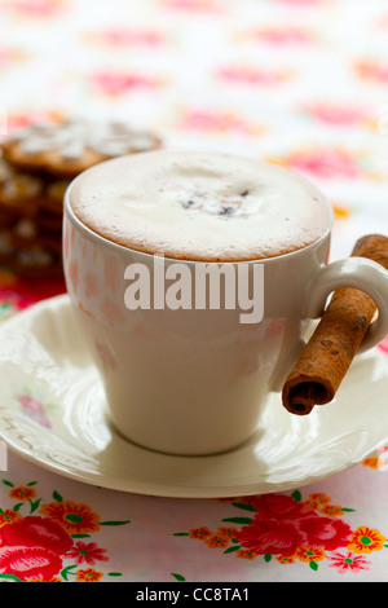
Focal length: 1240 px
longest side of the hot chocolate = 7.7 centimeters.
